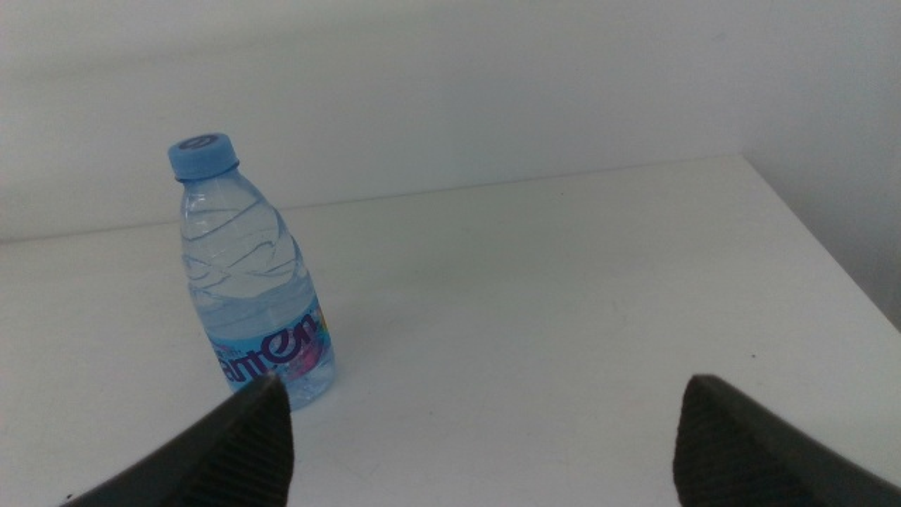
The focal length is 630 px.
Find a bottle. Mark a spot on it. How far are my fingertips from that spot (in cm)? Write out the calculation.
Where the fingertips would meet: pixel (480, 428), depth ≈ 11.9 cm
Bottle: pixel (251, 290), depth ≈ 34.2 cm
Ahead = object depth − fingertip depth = 34.2 − 11.9 = 22.3 cm
Right of the fingertips ≈ -10.9 cm
Down from the fingertips ≈ -1.4 cm
Straight-line distance = √(ahead² + right² + down²) = √(22.3² + (-10.9)² + (-1.4)²) = 24.9 cm
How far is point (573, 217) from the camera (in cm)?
55.3
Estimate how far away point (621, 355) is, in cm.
38.2
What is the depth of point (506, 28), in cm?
55.7
